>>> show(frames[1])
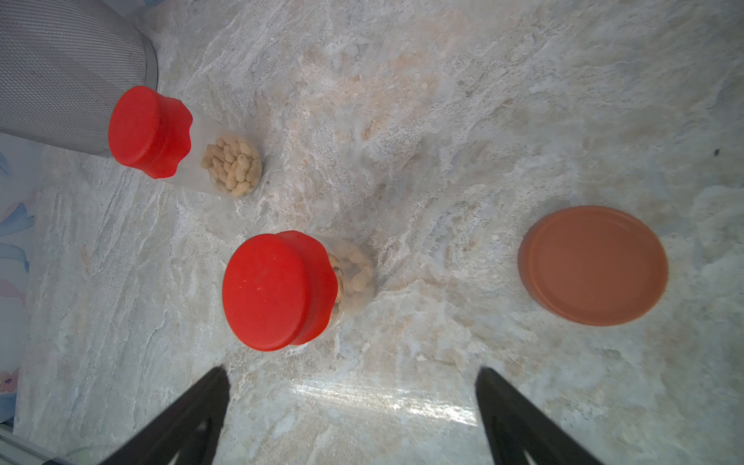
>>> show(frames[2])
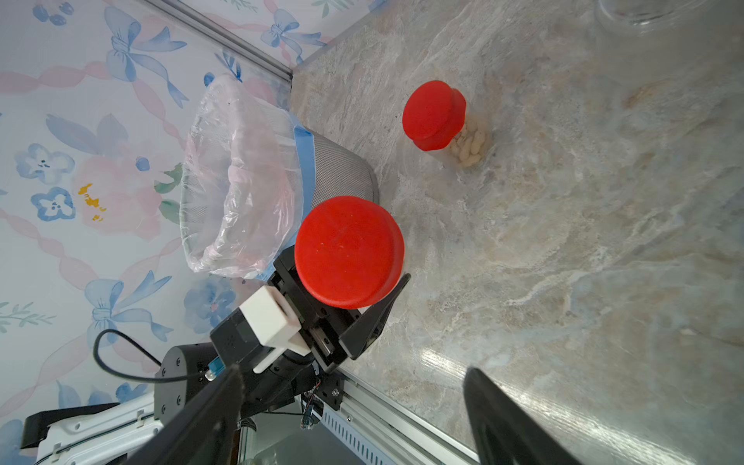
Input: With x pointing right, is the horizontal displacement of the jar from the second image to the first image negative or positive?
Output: Negative
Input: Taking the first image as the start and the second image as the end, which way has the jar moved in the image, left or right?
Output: Right
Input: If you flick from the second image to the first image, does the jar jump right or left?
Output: Left
